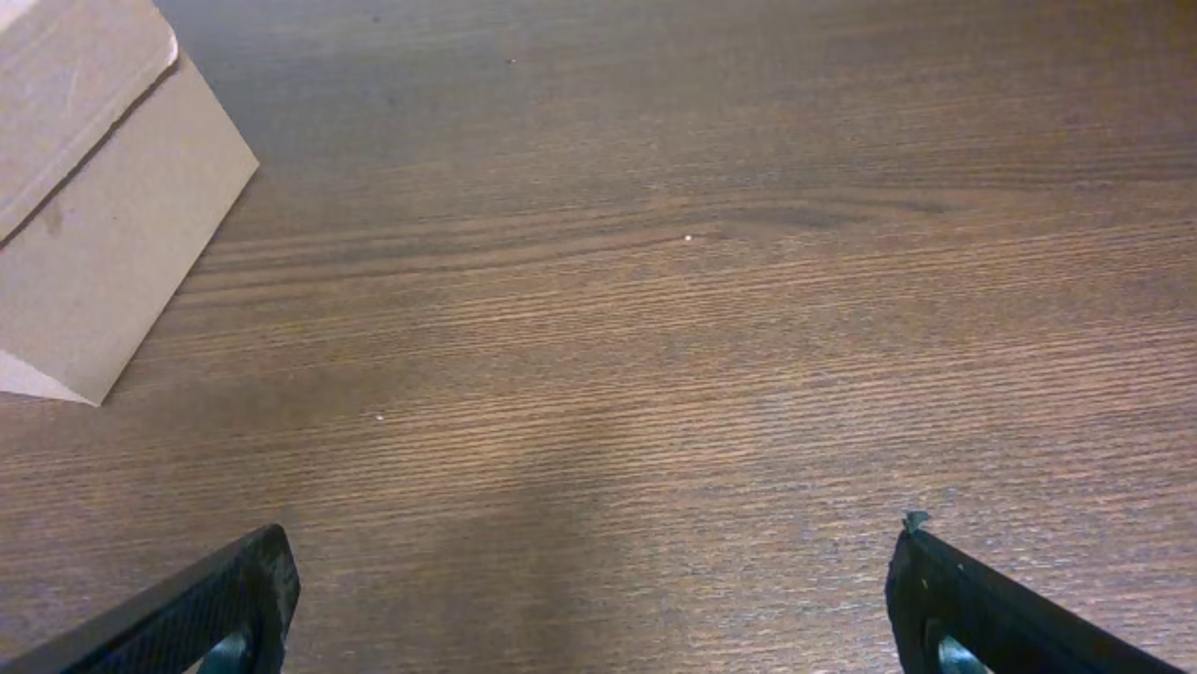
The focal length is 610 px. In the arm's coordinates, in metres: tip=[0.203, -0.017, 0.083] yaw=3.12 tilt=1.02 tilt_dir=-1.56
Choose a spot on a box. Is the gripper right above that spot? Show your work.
Box: pixel (131, 161)
Where the gripper would land: (610, 642)
Error right in the picture ≈ -0.179 m
Error up in the picture ≈ 0.156 m
Picture right, in the arm's axes = (cos(yaw), sin(yaw)) = (cos(3.12), sin(3.12)) = (-1.000, 0.022)
Picture up, in the arm's axes = (-sin(yaw), cos(yaw)) = (-0.022, -1.000)
Move = error right × picture right + error up × picture up = -0.179 × (-1.000, 0.022) + 0.156 × (-0.022, -1.000) = (0.176, -0.160) m
New position = tip + move = (0.203, -0.017) + (0.176, -0.160) = (0.379, -0.177) m
Distance to move = √(0.176² + (-0.160)²) = 0.238 m
Lined up (within 0.02 m)? 0.238 ≥ 0.02, so no
